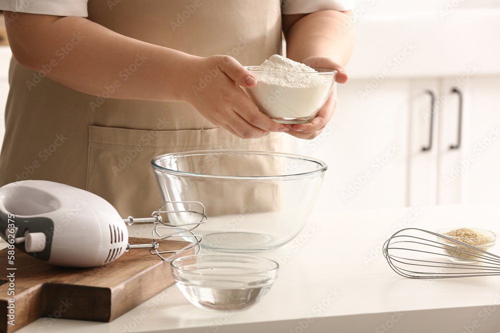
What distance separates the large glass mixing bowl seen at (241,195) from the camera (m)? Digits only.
1.13

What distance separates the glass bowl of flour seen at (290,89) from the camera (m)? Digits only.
1.18

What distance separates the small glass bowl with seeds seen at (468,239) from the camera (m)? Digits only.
1.17

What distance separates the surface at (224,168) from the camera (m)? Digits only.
1.34

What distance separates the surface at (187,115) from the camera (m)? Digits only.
1.50

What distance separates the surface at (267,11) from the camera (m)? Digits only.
1.54

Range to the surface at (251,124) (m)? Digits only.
1.26

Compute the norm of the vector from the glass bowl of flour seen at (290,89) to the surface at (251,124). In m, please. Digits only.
0.11

